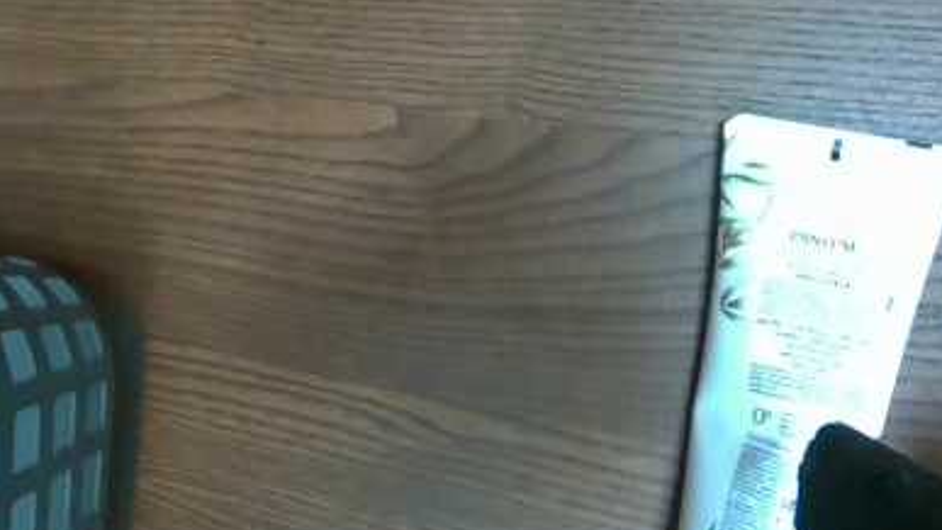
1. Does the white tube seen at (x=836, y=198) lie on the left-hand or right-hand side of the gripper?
right
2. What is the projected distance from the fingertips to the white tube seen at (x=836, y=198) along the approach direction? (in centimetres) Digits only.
17.9
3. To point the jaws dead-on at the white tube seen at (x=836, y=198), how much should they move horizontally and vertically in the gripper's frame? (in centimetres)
right 16.5 and down 5.3
